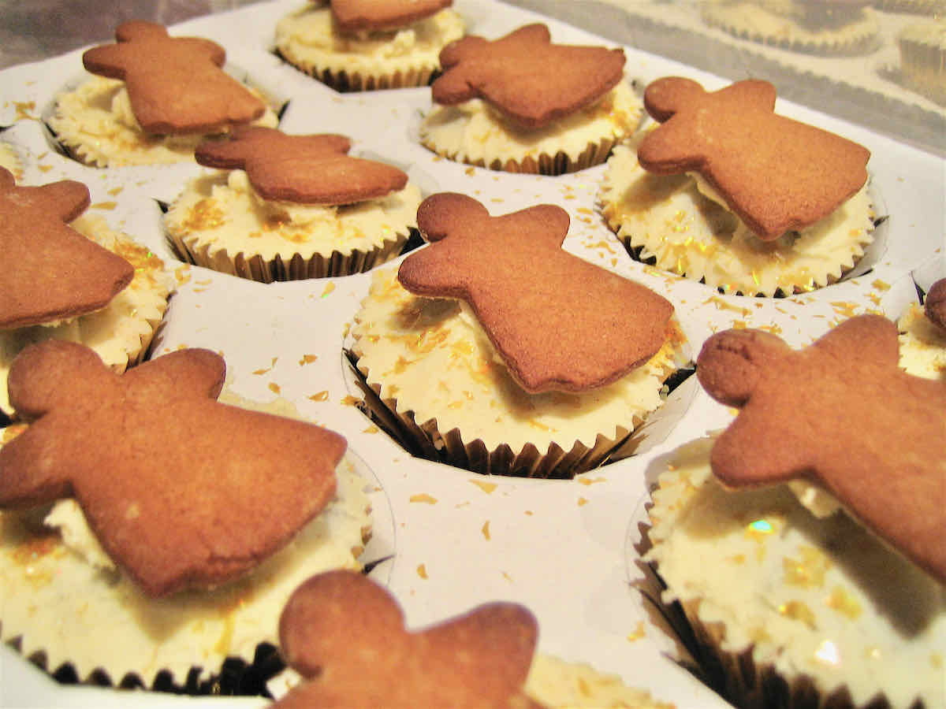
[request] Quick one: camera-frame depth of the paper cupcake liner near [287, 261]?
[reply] about 29 cm
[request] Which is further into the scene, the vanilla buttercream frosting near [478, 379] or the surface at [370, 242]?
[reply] the surface at [370, 242]
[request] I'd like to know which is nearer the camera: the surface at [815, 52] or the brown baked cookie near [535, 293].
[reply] the brown baked cookie near [535, 293]
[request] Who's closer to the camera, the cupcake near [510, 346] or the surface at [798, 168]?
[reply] the cupcake near [510, 346]
